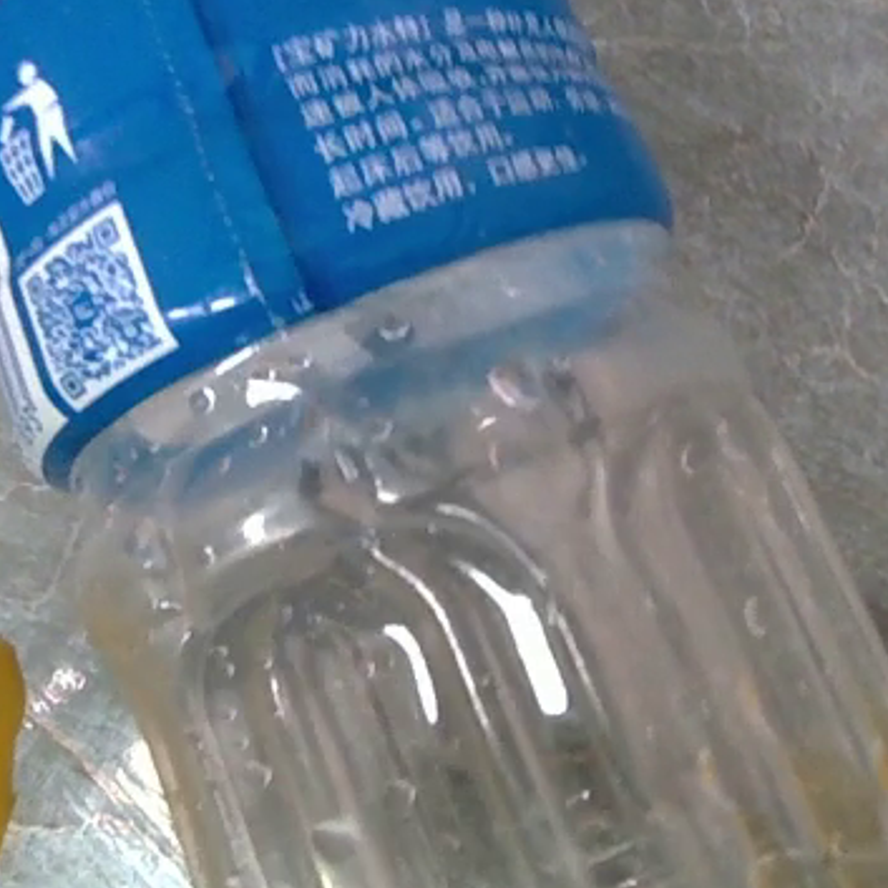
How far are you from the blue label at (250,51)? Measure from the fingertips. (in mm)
62 millimeters
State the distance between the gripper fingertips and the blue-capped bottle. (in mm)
46 millimeters
